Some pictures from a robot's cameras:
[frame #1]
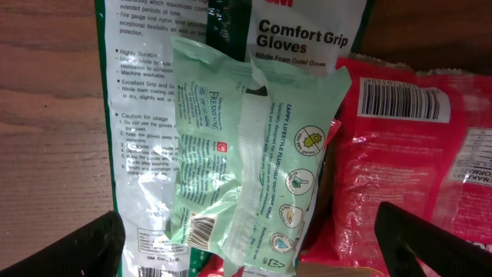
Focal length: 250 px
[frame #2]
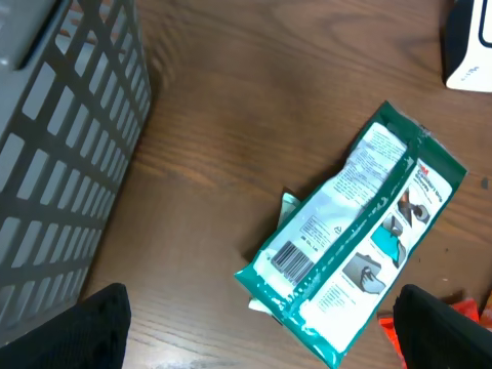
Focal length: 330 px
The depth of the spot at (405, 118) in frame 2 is 416 millimeters.
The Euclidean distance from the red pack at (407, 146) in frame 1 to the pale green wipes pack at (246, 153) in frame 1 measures 84 millimeters.
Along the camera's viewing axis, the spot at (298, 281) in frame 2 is 334 millimeters out.
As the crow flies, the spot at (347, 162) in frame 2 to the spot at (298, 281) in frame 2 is 144 millimeters.
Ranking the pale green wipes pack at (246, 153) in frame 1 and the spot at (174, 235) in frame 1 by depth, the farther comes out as the spot at (174, 235) in frame 1.
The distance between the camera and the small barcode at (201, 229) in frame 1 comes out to 144 millimeters.
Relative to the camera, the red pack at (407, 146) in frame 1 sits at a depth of 128 millimeters.
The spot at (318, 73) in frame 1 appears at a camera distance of 136 millimeters.
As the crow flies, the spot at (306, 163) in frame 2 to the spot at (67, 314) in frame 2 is 353 millimeters.
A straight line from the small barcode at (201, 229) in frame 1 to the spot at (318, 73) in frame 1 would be 109 millimeters long.
